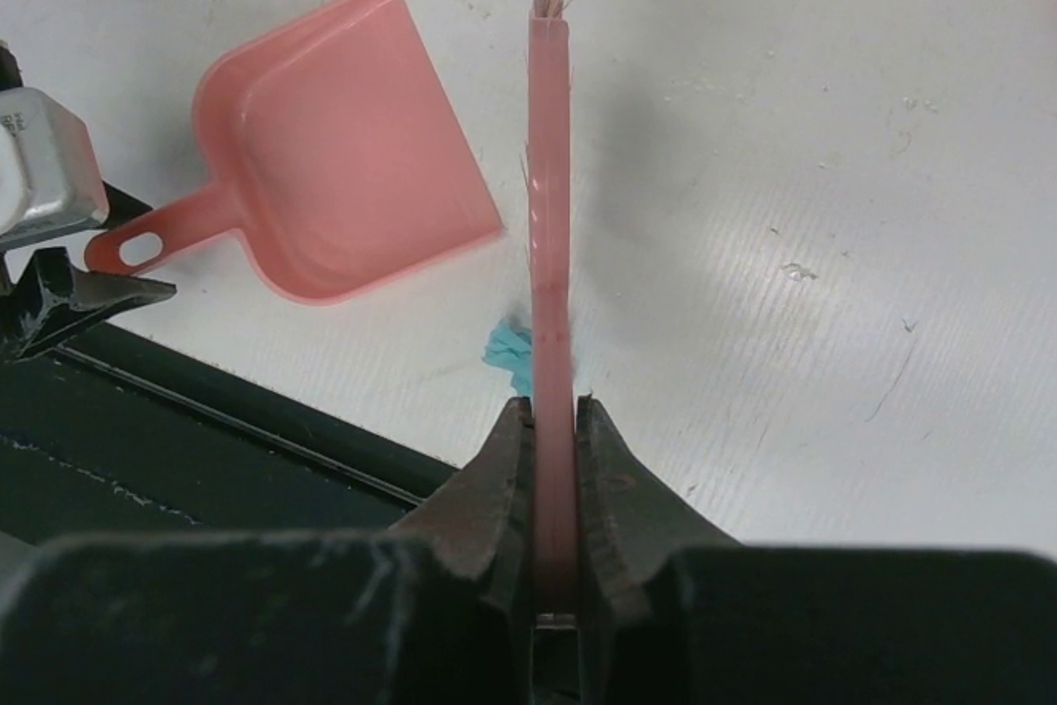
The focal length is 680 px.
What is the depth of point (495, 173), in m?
0.358
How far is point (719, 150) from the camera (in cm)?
33.8
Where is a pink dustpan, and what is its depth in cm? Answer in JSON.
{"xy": [346, 189], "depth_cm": 37.3}
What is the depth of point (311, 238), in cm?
38.0
